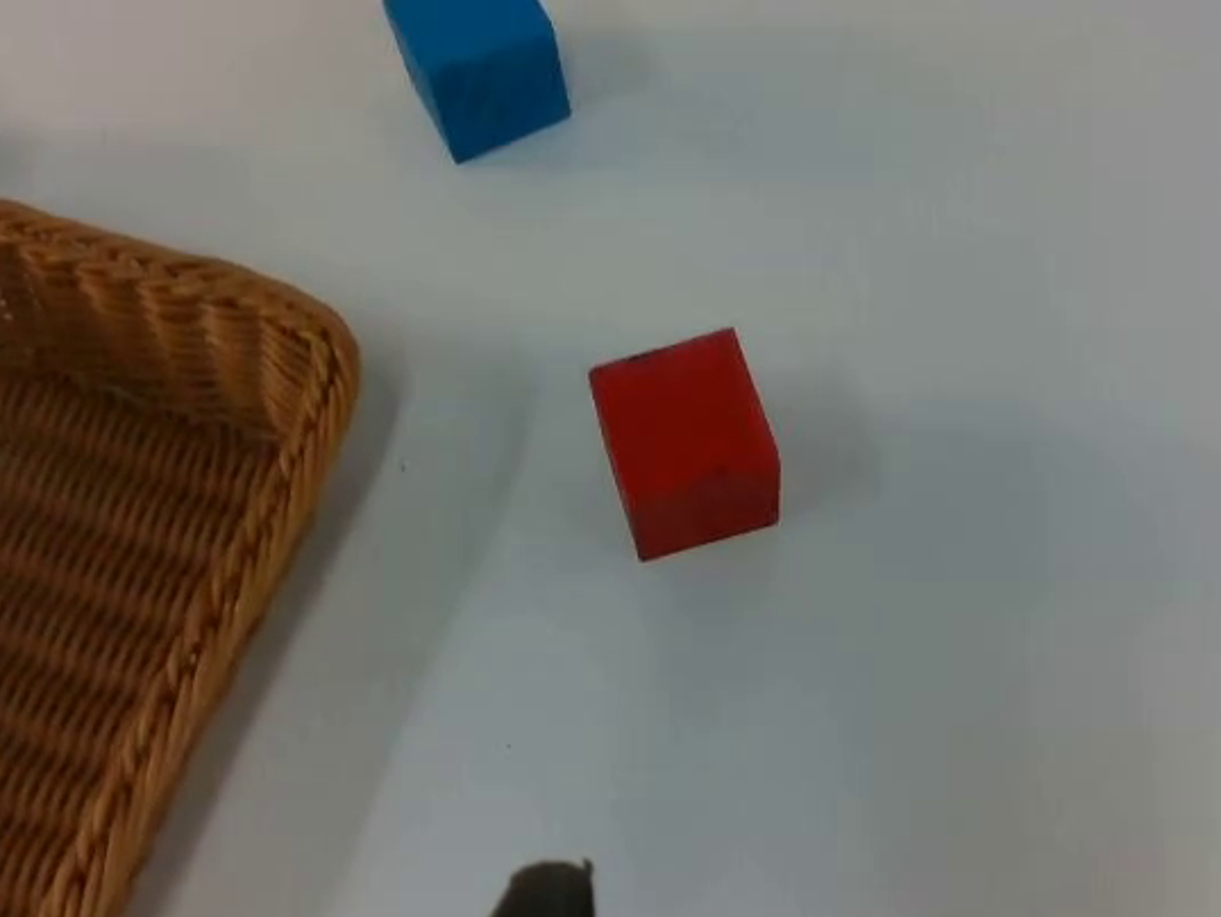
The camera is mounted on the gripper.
Q1. If this photo were placed immediately to the right of another photo, would the wicker basket near <144, 402> be closer to the join than to this photo's outer edge?
A1. yes

Q2. If objects are stored in an array ordered by image column, with index 0 at the left, which gets index 0: the blue cube near <482, 57> or the red cube near <684, 421>?
A2. the blue cube

Q3. Panning a tight window horizontally from the blue cube near <482, 57> toward the red cube near <684, 421>: is that a pan to the left or right?
A3. right

